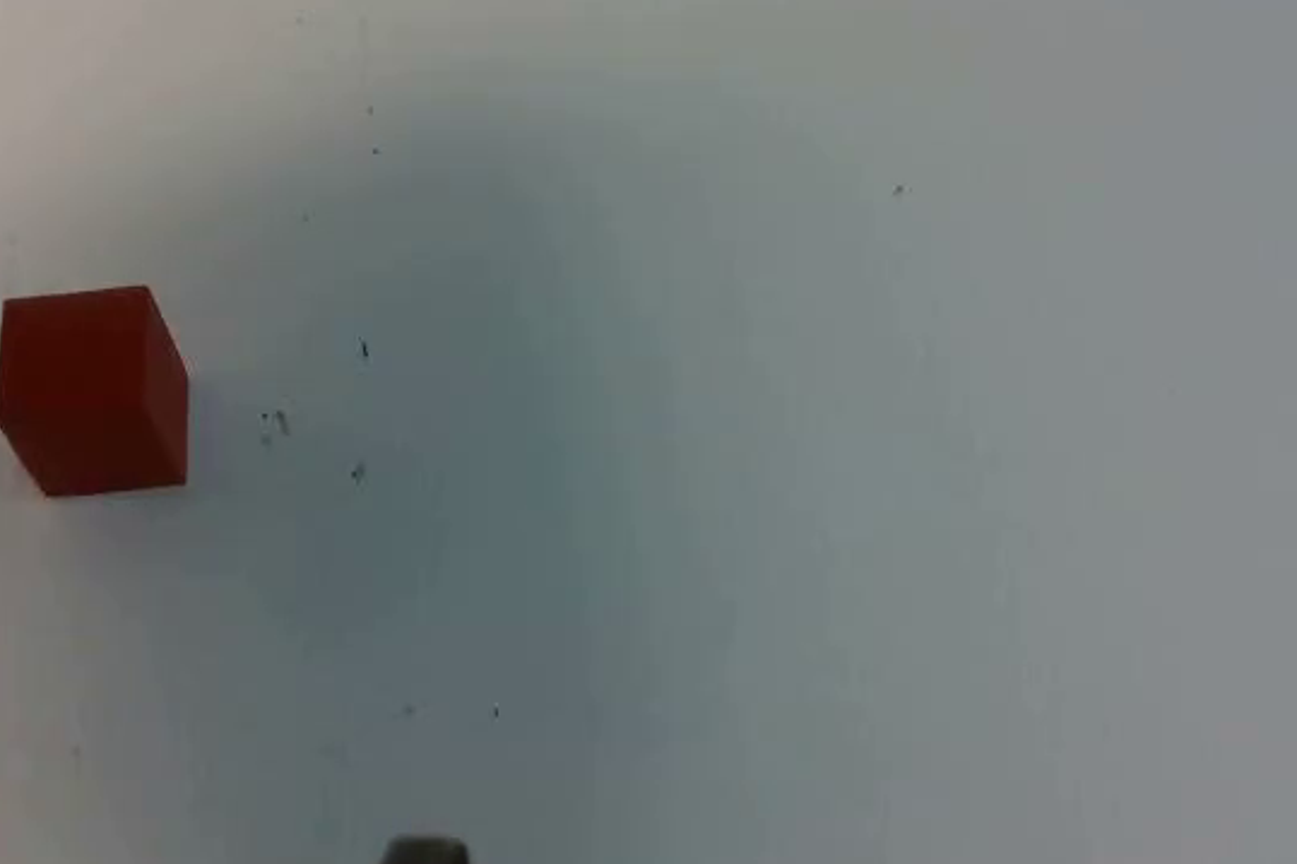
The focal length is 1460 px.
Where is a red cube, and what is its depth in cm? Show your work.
Position in the image: (90, 395)
Endpoints: (79, 294), (100, 491)
Size in the image = sqrt((100 - 79)^2 + (491 - 294)^2) = 198 px
Real size: about 6.7 cm
Distance = focal length * real size / size in the image = 1460 * 6.7 / 198 = 49.4 cm
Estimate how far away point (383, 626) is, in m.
0.483
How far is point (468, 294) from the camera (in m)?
0.553
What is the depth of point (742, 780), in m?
0.447
